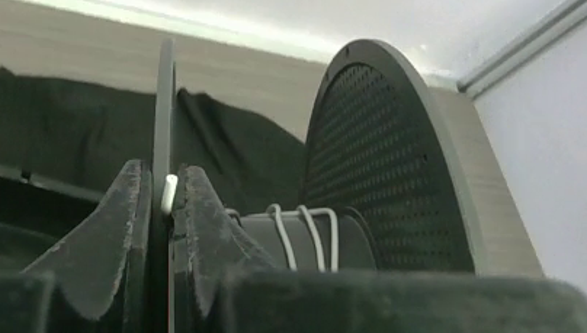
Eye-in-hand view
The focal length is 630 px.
How much deeper does point x=538, y=80 sit in the image than point x=80, y=133?
Options: 38.1 centimetres | 143.5 centimetres | 74.0 centimetres
38.1 centimetres
depth from camera for point x=337, y=138
Options: 11.2 centimetres | 42.5 centimetres | 21.8 centimetres
21.8 centimetres
Compare the depth of point x=121, y=207 and point x=345, y=210. Which is farther?
Options: point x=345, y=210 | point x=121, y=207
point x=345, y=210
Along the viewing direction, how far away is point x=282, y=294?
Options: 5.5 centimetres | 3.5 centimetres
3.5 centimetres
Say the depth of point x=67, y=154.
Options: 53.7 centimetres | 95.8 centimetres
53.7 centimetres
What is the true 3D distance from point x=345, y=210 to point x=67, y=154?
Options: 160.4 centimetres | 39.5 centimetres | 79.6 centimetres | 323.2 centimetres
39.5 centimetres
Please give distance of point x=337, y=138 from point x=121, y=207.
Options: 11.7 centimetres | 7.3 centimetres | 30.7 centimetres | 19.0 centimetres
11.7 centimetres
Please give distance of point x=80, y=133 from point x=538, y=80.
Options: 175.0 centimetres | 39.8 centimetres | 65.2 centimetres | 106.8 centimetres
65.2 centimetres
